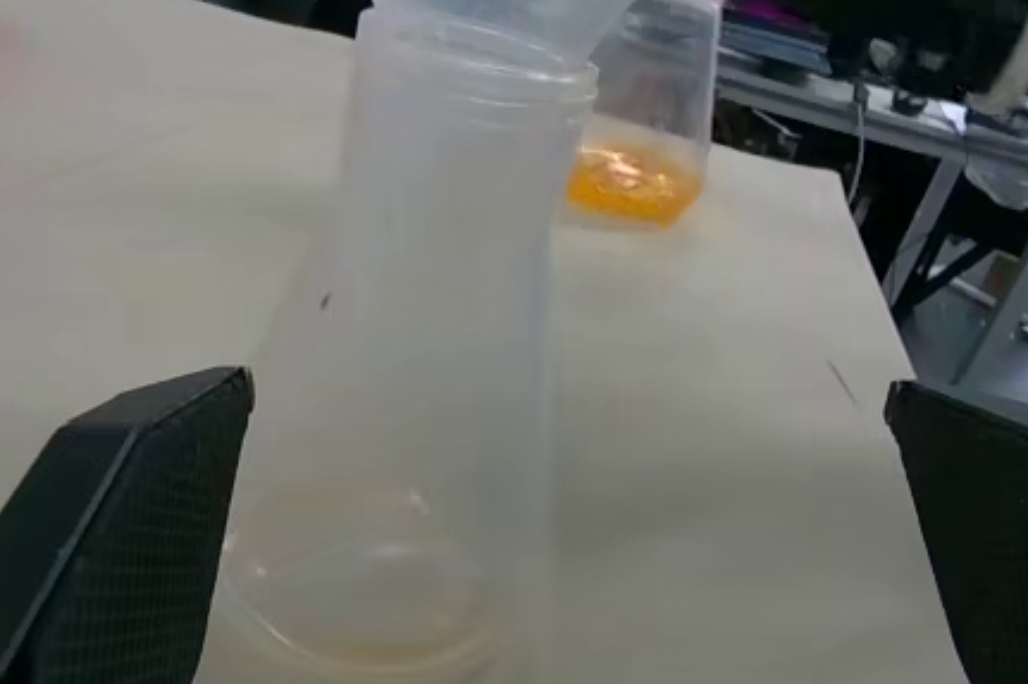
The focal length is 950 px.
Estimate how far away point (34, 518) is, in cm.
6.5
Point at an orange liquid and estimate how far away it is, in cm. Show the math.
Position in the image: (626, 182)
Edges: (630, 218), (643, 147)
Apparent size = sqrt((643 - 630)^2 + (218 - 147)^2) = 72 px
Physical size ≈ 3.6 cm
Distance from the camera = focal length * physical size / apparent size = 950 * 3.6 / 72 = 47.5 cm
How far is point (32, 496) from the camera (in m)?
0.068
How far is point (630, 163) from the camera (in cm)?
46.9
